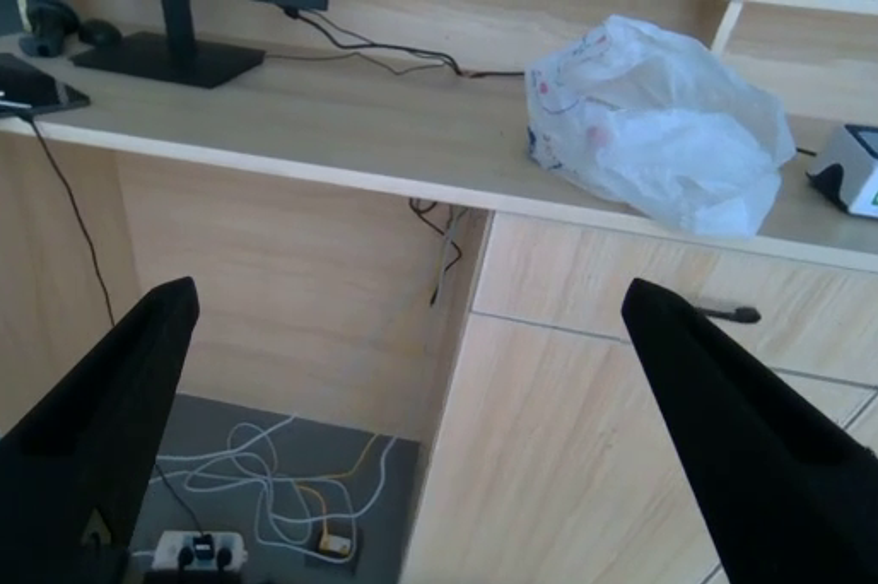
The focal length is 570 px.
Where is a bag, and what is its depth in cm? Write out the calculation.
Pixel: (663, 111)
Edge pixels: (529, 68), (779, 174)
Apparent size = sqrt((779 - 529)^2 + (174 - 68)^2) = 272 px
Actual size: about 24.7 cm
Distance = focal length * actual size / apparent size = 570 * 24.7 / 272 = 51.8 cm
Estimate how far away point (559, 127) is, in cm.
53.6
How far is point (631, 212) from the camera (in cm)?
53.7
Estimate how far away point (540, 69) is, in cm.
58.7
